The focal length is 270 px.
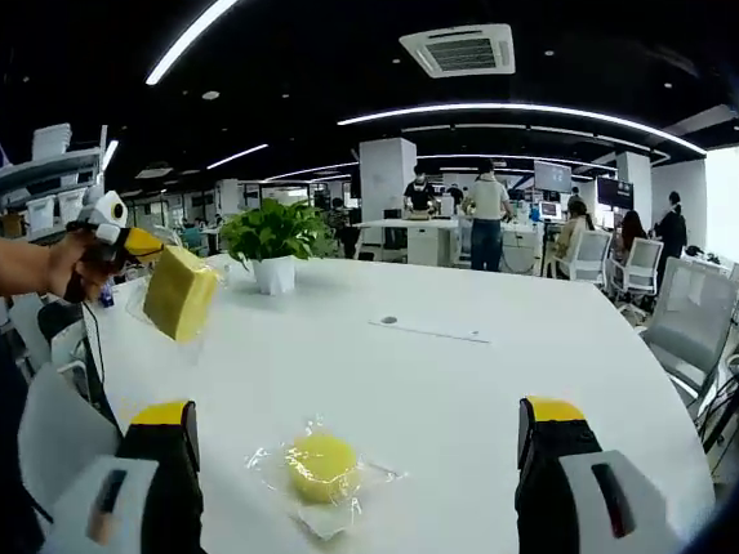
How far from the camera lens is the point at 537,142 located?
472.9cm

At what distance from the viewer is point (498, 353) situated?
478 millimetres

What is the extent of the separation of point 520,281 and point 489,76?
2.956 m

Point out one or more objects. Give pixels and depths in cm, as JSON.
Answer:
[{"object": "round yellow block", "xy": [320, 465], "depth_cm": 22.4}, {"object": "small round port", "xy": [390, 321], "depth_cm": 65.1}, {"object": "white table", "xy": [459, 367], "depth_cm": 44.8}, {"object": "potted plant", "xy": [272, 232], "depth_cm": 79.9}, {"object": "square yellow silicone block", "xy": [179, 294], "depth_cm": 21.5}]

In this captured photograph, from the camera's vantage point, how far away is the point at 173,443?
2.29 inches

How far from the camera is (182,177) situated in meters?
5.045

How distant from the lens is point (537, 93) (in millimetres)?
2482

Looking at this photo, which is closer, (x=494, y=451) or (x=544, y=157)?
(x=494, y=451)

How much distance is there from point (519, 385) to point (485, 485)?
0.206 meters

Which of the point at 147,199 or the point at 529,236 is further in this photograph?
the point at 147,199

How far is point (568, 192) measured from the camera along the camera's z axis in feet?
8.034

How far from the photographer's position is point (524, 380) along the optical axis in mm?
386

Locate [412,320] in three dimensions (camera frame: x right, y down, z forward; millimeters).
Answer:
(104, 105, 653)

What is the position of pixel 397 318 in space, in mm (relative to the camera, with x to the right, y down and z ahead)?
(71, 104, 668)

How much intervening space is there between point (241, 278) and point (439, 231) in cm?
254.8

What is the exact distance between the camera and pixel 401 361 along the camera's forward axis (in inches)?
19.09

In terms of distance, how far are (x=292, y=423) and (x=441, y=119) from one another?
17.146 feet

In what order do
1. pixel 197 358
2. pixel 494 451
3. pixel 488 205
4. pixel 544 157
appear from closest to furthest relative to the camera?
pixel 494 451 < pixel 197 358 < pixel 488 205 < pixel 544 157
